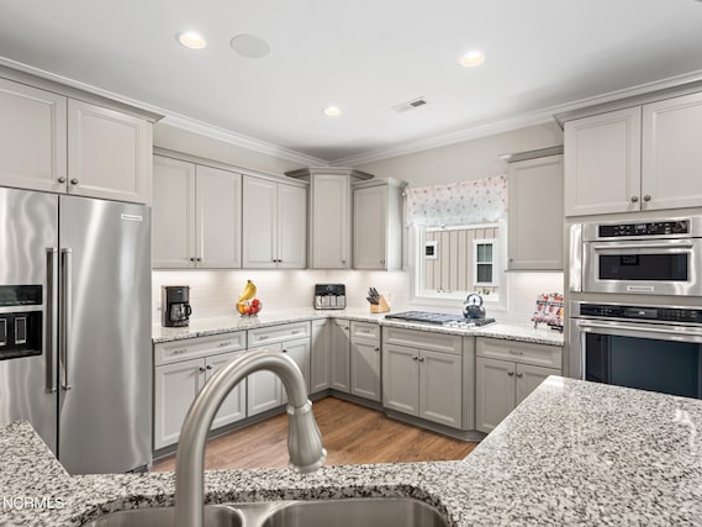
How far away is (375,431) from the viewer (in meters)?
3.28

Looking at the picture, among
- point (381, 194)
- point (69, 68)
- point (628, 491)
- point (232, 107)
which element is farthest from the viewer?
point (381, 194)

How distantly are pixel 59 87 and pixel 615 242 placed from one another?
3.45 metres

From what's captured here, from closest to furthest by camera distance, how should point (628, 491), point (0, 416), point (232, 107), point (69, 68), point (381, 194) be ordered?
point (628, 491) < point (0, 416) < point (69, 68) < point (232, 107) < point (381, 194)

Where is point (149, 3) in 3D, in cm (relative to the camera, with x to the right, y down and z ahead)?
(-99, -128, 190)

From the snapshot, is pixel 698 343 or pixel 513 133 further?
pixel 513 133

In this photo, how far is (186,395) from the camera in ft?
9.48

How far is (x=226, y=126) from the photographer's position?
142 inches

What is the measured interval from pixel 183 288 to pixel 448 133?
2.81 meters

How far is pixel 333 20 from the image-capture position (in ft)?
6.76

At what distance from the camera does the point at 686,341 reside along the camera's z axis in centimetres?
222

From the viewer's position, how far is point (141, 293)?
8.22ft

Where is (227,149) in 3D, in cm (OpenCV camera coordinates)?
(-122, -112, 383)

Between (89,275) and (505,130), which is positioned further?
(505,130)

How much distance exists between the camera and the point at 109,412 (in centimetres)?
238

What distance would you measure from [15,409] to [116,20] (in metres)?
2.12

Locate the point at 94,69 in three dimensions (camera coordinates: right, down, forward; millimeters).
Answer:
(-1690, -1275, 2549)

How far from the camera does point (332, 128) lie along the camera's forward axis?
145 inches

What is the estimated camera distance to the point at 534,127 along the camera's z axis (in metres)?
3.36

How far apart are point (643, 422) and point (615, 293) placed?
5.03 feet

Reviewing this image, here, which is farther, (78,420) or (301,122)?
(301,122)

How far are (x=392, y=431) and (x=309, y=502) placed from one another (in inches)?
105

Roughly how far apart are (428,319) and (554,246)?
3.87 ft
